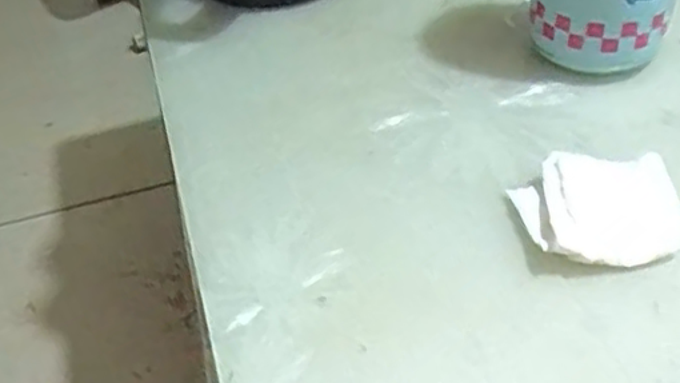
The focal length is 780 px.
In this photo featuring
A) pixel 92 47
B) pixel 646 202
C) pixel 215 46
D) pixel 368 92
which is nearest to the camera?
pixel 646 202

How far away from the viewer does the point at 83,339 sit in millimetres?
929

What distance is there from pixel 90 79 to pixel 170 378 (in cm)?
55.4

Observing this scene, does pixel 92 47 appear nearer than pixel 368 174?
No

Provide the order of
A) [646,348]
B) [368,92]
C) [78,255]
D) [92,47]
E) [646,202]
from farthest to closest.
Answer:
[92,47], [78,255], [368,92], [646,202], [646,348]

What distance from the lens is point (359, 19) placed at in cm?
51.7

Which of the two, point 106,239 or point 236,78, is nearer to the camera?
point 236,78

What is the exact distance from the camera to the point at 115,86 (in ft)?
3.948

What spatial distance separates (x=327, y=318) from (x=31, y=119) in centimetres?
99.5

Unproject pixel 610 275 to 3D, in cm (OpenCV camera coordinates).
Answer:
(12.8, 4.0, 36.9)

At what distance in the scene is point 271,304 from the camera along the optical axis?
37.3 cm

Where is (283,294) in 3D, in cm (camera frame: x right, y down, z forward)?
(-2.7, 5.0, 37.6)

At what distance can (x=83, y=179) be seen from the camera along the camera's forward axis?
3.614ft

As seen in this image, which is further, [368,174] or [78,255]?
[78,255]

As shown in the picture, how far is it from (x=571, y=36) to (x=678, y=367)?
7.85 inches

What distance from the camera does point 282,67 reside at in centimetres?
49.1

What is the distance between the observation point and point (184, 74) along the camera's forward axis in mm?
515

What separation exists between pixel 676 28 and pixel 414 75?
0.566 feet

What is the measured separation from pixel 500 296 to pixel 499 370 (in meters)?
0.041

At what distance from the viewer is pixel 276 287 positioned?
379 millimetres

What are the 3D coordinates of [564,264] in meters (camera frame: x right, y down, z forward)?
(0.108, 0.035, 0.373)

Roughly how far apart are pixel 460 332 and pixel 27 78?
1.055m

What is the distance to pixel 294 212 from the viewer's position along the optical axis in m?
0.408
